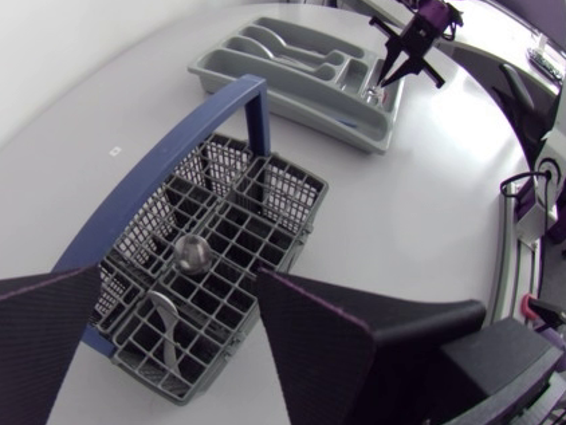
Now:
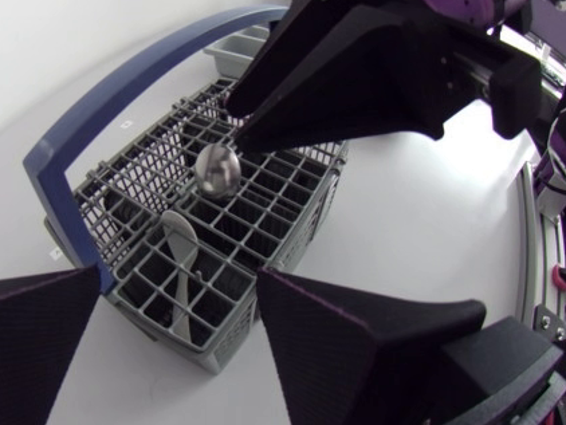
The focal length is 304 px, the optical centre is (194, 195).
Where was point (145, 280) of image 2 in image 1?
[138, 347]
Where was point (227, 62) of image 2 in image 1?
[212, 82]
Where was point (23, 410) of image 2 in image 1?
on the gripper
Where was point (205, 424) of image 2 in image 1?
out of view
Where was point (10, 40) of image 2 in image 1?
out of view
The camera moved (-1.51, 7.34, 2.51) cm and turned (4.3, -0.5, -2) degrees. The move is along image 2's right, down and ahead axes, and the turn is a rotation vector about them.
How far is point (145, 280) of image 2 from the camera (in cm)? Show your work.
In image 1: (138, 347)
Lens distortion: too large to triangulate
Depth by eye ~ 16.1 cm
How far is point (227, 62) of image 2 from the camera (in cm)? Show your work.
In image 1: (212, 82)
Lens distortion: too large to triangulate
Depth by eye ~ 49.3 cm
